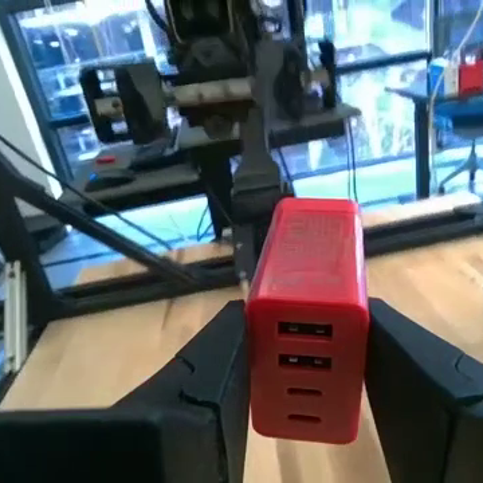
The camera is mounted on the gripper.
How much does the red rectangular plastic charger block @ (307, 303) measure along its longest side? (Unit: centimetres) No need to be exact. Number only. 6
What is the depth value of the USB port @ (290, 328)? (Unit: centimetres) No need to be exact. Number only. 9
